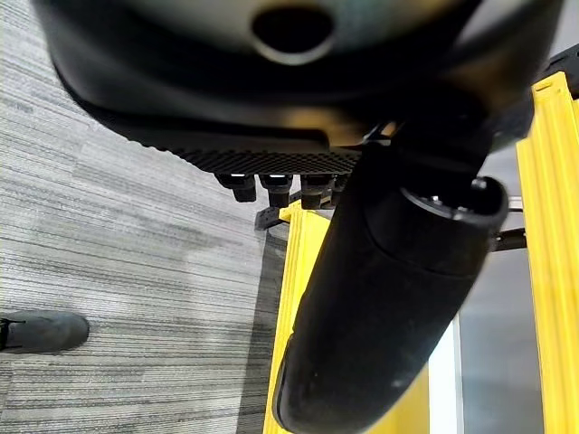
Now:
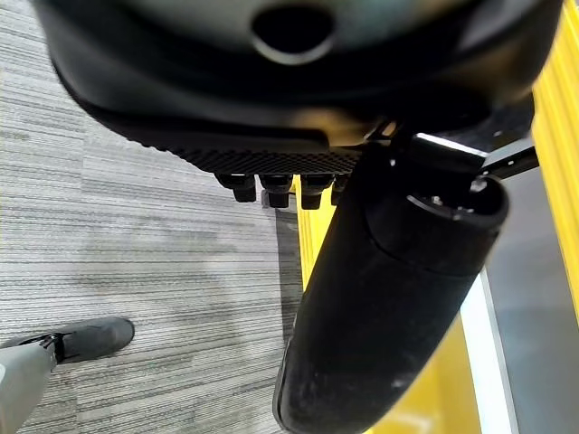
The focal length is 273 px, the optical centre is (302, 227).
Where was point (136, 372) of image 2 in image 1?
[79, 377]
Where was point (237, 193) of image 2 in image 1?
on the gripper
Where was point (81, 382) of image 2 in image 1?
[17, 376]
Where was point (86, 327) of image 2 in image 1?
[38, 318]
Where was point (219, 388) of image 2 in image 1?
[165, 410]
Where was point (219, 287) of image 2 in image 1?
[191, 301]
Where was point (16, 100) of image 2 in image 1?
[30, 72]
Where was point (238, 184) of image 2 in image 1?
on the gripper
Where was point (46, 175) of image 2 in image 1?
[40, 152]
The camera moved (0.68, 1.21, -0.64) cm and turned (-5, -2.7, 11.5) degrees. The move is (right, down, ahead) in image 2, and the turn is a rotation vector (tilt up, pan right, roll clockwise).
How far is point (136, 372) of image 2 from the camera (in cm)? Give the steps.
Match in image 1: (79, 377)
Lens distortion: small
Corrected for the turn = (79, 377) rotated by (5, 2.7, -11.5) degrees = (138, 379)
Disparity in y = 379 - 372 = 7 px, too small to triangulate
Depth by eye ~ 51.2 cm
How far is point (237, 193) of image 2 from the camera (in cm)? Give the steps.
Match in image 1: it moves with the camera, so can't triangulate
Depth by eye ~ 14.7 cm
